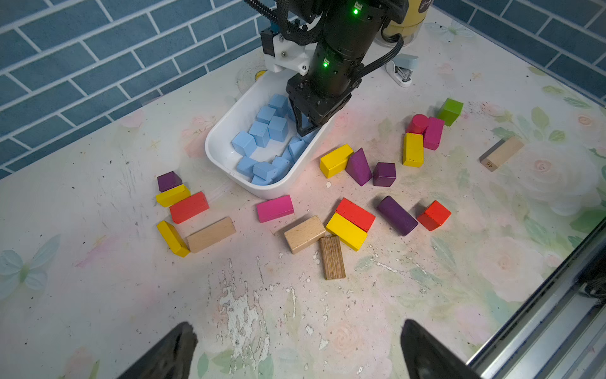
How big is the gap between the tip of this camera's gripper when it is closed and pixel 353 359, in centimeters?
25.0

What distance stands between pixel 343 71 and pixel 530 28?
23.93 inches

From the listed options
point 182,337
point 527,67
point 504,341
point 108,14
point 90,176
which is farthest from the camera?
point 527,67

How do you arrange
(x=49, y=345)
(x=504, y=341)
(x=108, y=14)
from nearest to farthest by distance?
1. (x=504, y=341)
2. (x=49, y=345)
3. (x=108, y=14)

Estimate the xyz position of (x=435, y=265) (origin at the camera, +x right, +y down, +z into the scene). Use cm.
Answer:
(21.3, 8.9, 32.3)

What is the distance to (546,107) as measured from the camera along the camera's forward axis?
429mm

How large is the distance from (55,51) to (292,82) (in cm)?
41.8

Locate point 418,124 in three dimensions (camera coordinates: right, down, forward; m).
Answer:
(0.223, -0.132, 0.384)

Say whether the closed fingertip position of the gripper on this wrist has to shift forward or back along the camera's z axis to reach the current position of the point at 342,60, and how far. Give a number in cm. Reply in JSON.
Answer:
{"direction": "forward", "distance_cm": 13.6}

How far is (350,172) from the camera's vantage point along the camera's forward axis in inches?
14.87

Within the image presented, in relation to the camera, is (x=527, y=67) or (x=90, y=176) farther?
(x=527, y=67)

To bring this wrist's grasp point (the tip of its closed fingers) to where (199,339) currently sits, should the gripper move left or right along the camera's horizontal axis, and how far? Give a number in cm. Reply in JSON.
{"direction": "left", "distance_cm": 13.6}

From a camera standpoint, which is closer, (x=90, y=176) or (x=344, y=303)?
(x=344, y=303)

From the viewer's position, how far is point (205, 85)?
497mm

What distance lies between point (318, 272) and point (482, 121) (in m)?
0.430

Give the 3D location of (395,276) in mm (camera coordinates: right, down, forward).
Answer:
(149, 104, 320)

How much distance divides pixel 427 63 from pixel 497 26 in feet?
0.797

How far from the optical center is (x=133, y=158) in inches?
16.86

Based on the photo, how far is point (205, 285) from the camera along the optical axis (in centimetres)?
32.8

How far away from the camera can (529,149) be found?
0.393 meters

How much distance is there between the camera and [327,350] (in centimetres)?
28.9

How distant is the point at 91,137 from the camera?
0.454m

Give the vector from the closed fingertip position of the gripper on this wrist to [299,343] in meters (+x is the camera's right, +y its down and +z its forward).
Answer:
(0.004, 0.131, 0.198)

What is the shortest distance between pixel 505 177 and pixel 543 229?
9.2 centimetres

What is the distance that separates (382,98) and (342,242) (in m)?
0.312

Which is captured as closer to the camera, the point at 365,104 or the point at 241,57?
the point at 365,104

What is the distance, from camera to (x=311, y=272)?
32.8cm
